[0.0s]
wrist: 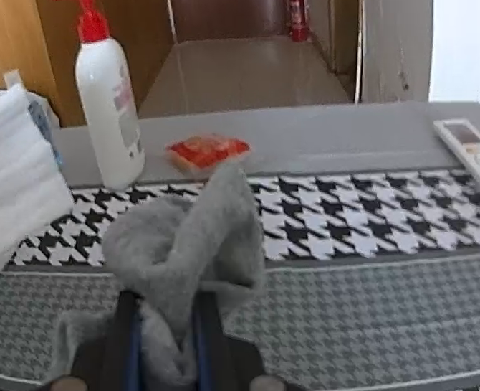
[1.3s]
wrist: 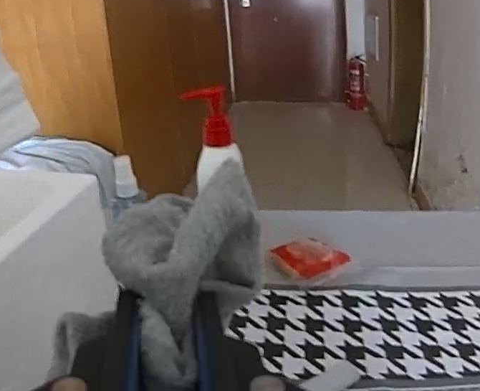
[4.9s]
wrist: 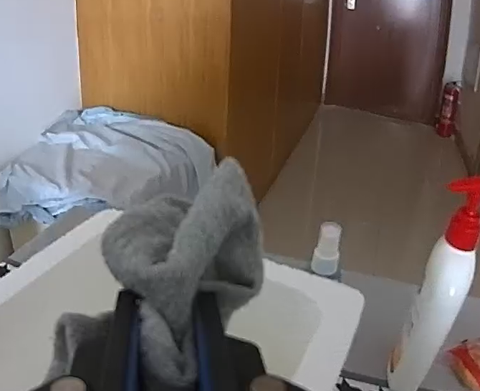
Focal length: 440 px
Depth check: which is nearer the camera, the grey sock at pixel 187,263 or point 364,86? The grey sock at pixel 187,263
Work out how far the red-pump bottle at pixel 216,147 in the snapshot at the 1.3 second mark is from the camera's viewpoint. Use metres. About 0.399 metres
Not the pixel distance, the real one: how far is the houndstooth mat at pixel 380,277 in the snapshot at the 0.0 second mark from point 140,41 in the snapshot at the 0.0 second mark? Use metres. About 2.614 metres
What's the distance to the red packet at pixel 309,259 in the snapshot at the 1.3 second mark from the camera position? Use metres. About 0.446 metres
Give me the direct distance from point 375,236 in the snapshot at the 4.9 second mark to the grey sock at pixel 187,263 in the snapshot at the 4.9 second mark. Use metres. About 1.994 metres
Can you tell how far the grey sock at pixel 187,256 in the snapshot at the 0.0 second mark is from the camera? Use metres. About 0.113 metres
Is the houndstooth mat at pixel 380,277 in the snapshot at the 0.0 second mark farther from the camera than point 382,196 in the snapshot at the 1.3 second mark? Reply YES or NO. NO
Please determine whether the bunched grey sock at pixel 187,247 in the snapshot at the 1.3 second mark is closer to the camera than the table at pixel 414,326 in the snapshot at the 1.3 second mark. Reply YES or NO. YES
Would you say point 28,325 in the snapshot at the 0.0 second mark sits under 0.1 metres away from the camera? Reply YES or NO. NO
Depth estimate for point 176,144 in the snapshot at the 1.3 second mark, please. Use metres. About 2.197 metres
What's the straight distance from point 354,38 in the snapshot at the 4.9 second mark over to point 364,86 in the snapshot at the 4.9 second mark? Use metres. About 0.414 metres
